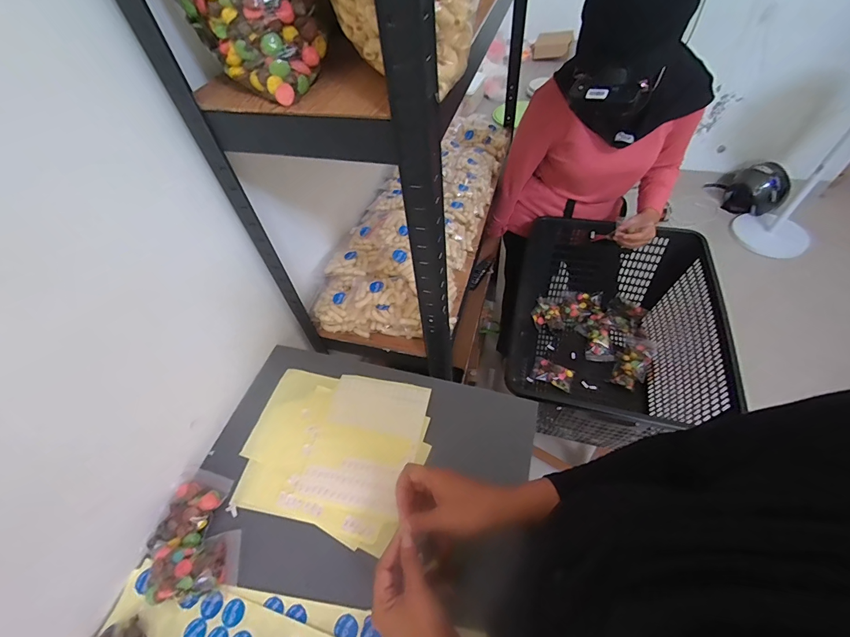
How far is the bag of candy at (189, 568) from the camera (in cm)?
51.2
